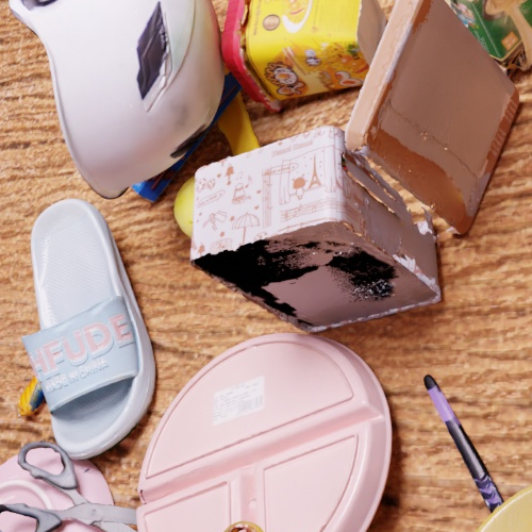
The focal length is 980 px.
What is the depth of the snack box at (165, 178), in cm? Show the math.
Endpoints: (238, 82), (141, 197)
Actual span ≈ 15.1 cm
Span in the image = √((238 - 141)² + (197 - 82)²) = 150 px
Distance = focal length · actual span / span in the image = 980 · 15.1 / 150 = 98.7 cm
